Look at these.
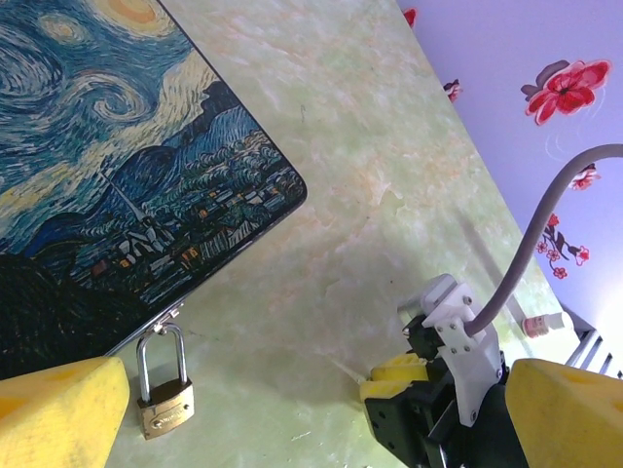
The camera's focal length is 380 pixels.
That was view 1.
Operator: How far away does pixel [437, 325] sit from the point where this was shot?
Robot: Around 21.8 cm
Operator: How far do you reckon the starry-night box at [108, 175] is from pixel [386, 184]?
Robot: Around 33.3 cm
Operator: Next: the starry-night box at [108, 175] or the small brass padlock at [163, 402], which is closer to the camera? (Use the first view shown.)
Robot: The starry-night box
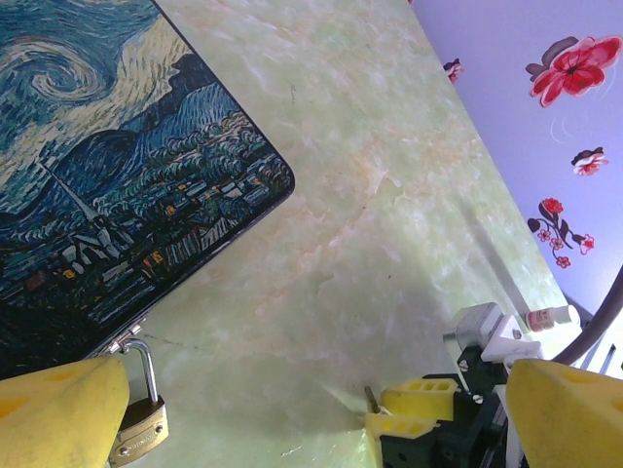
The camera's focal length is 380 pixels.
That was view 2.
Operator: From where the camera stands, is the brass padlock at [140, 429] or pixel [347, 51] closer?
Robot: The brass padlock at [140, 429]
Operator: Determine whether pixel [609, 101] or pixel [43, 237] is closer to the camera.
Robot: Pixel [43, 237]
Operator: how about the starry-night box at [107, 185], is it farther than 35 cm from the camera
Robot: No
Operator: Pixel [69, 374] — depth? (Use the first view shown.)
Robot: Around 8.0 cm
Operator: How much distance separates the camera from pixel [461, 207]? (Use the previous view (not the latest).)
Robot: Around 53.4 cm
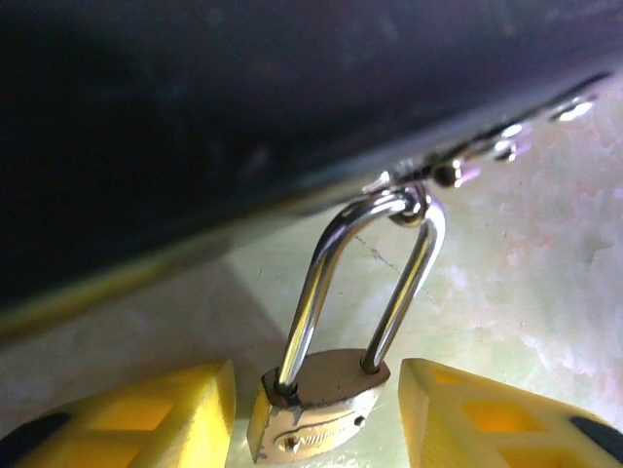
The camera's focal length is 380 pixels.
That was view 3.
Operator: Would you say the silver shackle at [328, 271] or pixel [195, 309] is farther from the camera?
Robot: Pixel [195, 309]
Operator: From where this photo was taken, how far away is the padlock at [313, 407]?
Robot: Around 7.7 cm
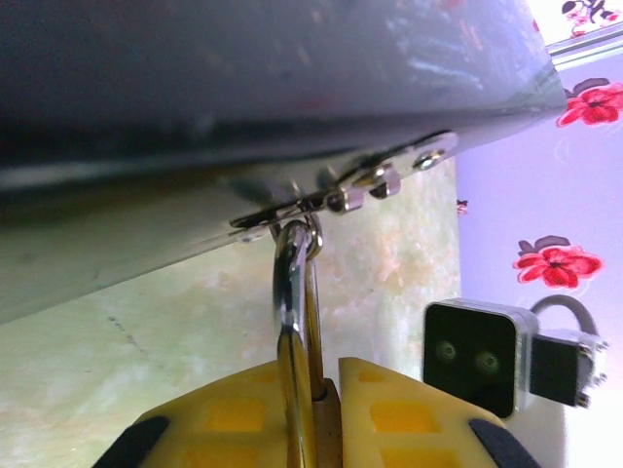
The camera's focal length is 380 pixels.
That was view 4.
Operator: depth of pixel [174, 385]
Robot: Around 16.3 cm
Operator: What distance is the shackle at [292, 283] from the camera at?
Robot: Around 6.7 cm
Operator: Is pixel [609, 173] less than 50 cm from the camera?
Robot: No
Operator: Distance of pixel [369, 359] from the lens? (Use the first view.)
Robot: Around 33.6 cm
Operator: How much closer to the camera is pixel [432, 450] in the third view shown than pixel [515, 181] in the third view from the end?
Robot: 57.8 cm
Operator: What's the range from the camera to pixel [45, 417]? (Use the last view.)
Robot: Around 12.3 cm
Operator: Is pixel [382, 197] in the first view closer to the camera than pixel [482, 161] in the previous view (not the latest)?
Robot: No
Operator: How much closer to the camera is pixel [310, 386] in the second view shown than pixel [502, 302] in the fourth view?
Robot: 36.7 cm
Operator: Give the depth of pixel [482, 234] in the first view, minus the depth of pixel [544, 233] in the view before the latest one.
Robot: 37.3 cm
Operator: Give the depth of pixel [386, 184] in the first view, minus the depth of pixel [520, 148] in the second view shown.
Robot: -17.7 cm
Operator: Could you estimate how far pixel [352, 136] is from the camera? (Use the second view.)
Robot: Around 41.3 cm
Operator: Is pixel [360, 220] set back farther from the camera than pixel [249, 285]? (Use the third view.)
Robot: No
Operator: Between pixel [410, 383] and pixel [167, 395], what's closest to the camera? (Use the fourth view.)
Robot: Pixel [410, 383]
